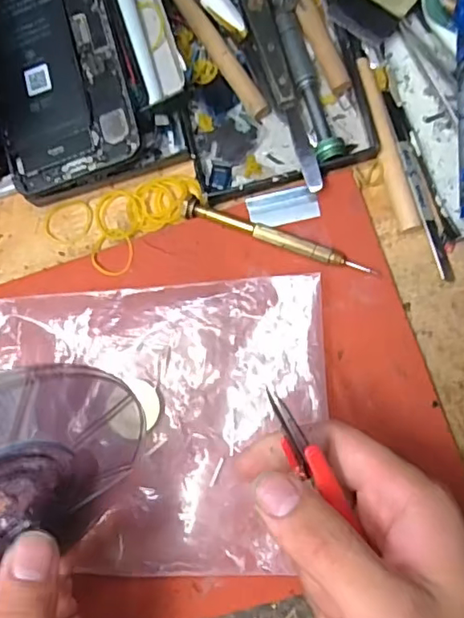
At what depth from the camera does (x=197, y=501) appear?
0.944ft

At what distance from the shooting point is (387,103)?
1.028ft

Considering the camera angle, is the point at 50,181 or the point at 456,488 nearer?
the point at 456,488

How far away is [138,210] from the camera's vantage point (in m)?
0.324

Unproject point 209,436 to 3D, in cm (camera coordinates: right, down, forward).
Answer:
(-1.2, 6.6, 29.2)

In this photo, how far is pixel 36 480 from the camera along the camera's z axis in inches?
7.57

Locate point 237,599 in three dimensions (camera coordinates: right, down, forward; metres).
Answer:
(0.003, 0.147, 0.283)

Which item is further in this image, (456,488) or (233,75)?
(233,75)

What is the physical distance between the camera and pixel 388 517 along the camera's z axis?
210 millimetres

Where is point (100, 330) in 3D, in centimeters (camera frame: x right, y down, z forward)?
(-7.0, 1.1, 29.7)

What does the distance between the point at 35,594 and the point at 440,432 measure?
19.9cm

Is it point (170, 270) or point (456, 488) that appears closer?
point (456, 488)

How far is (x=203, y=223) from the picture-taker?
31.7cm

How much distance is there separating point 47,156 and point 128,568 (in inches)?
8.77

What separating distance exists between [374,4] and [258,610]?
326 millimetres

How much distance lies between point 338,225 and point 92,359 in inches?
5.90

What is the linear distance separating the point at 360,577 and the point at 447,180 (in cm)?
21.2

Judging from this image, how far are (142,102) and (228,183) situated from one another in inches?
2.50

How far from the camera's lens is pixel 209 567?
28.4 cm

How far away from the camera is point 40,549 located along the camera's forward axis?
20.2cm

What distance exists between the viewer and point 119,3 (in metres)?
0.316
